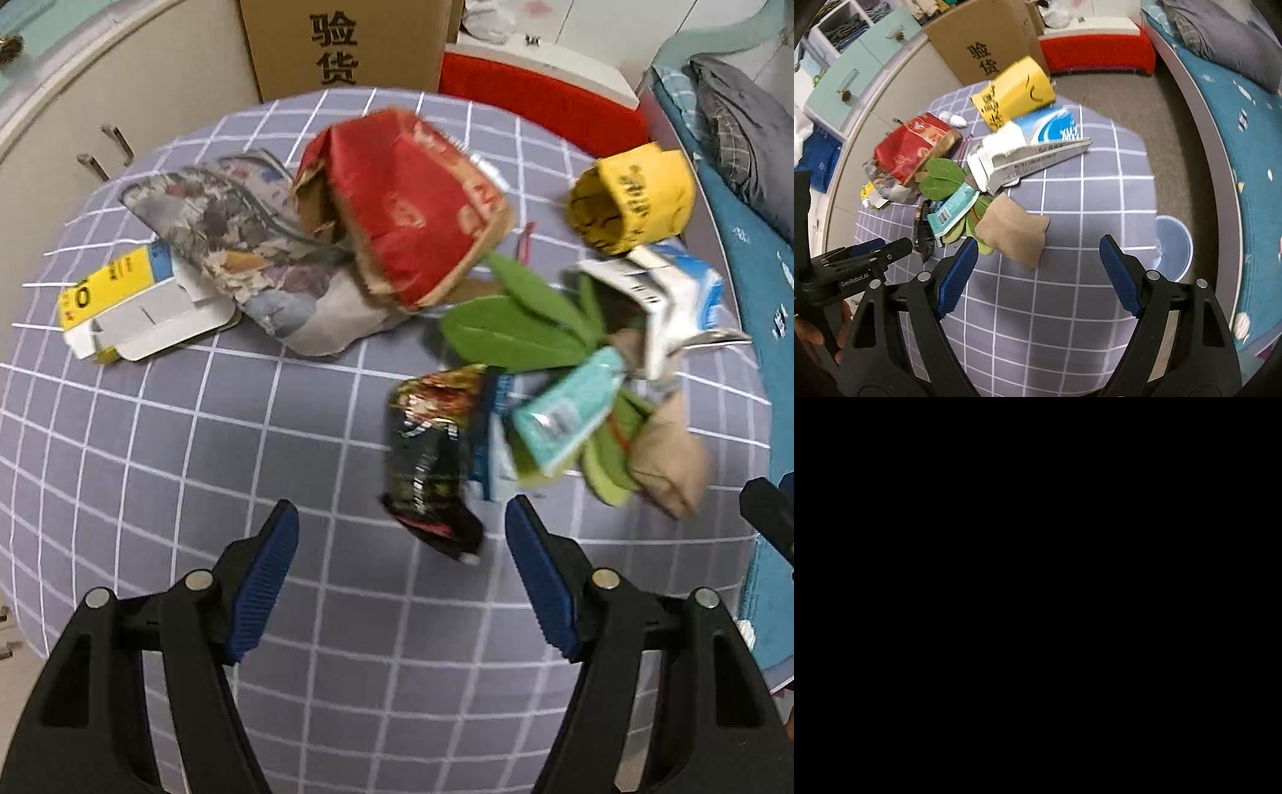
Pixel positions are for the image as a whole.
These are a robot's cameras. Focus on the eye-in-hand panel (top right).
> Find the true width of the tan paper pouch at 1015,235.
6.2 cm, roughly.
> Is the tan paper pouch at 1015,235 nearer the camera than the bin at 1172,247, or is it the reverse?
The tan paper pouch is in front.
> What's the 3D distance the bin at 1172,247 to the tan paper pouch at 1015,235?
Looks like 72.3 cm.
